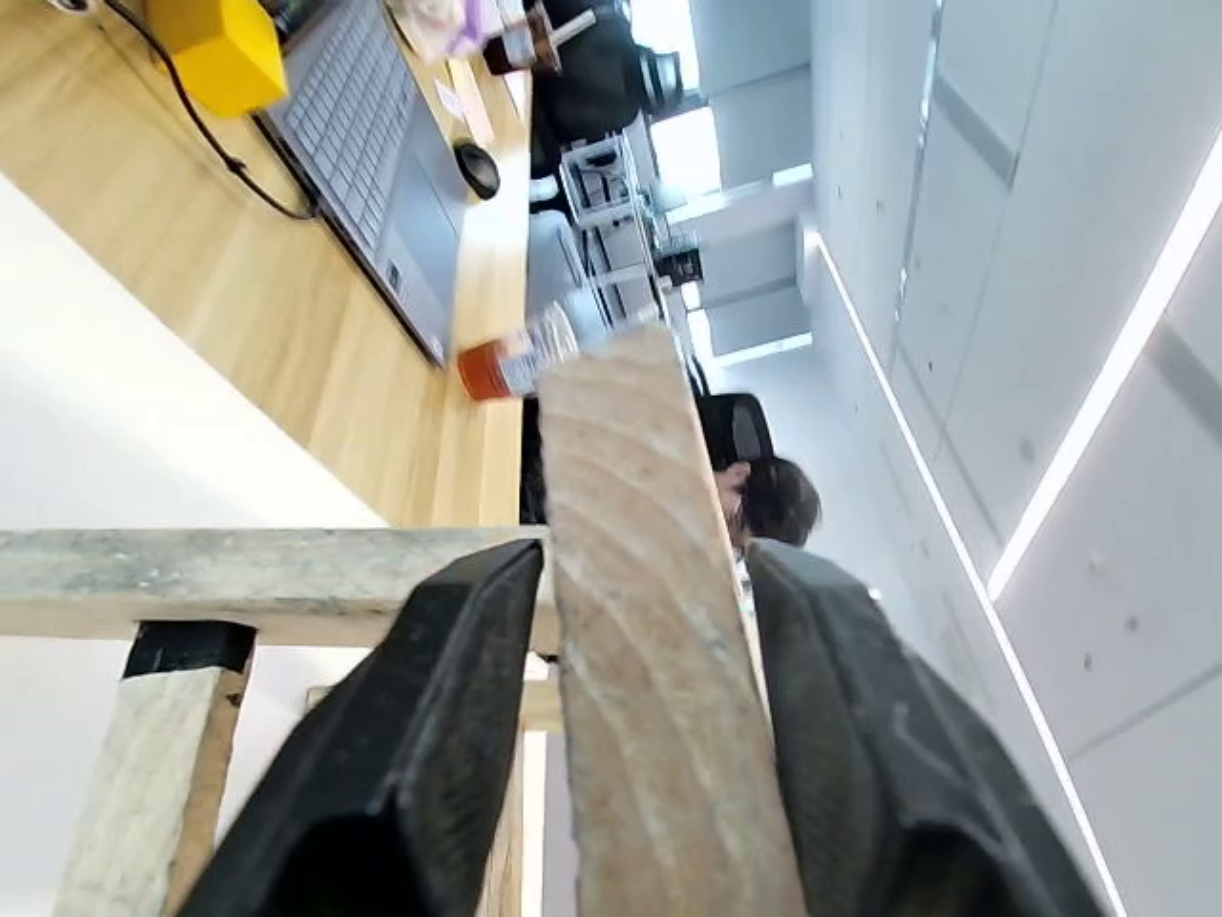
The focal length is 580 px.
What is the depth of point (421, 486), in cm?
50.3
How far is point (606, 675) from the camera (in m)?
0.09
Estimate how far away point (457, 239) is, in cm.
69.3
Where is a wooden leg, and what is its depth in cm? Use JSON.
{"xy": [146, 831], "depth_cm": 10.8}
